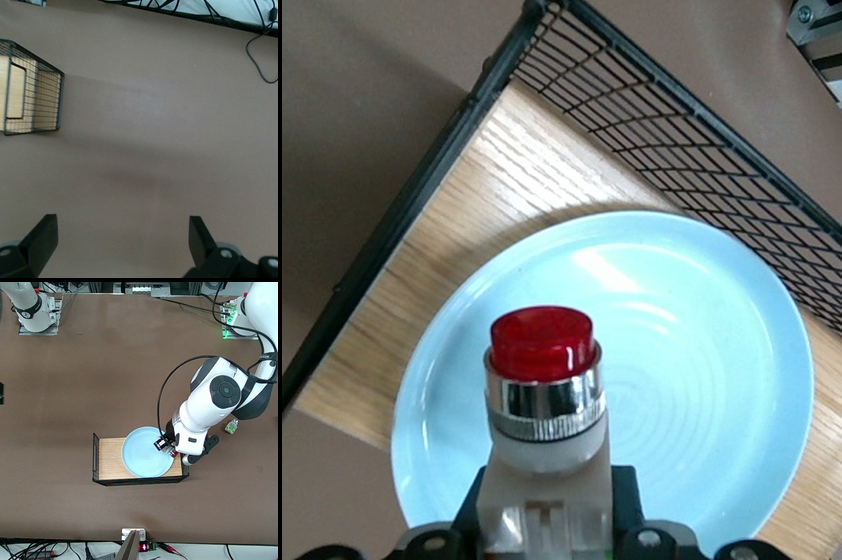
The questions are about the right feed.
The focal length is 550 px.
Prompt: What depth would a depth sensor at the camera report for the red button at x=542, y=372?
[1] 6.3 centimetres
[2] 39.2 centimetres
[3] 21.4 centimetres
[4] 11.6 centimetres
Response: [4] 11.6 centimetres

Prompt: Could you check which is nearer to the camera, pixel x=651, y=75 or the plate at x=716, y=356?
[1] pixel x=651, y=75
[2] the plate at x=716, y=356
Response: [1] pixel x=651, y=75

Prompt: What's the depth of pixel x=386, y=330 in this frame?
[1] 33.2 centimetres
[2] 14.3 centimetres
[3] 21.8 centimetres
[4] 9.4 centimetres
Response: [3] 21.8 centimetres

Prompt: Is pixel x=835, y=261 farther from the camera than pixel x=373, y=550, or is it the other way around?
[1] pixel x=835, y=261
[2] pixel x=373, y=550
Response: [2] pixel x=373, y=550

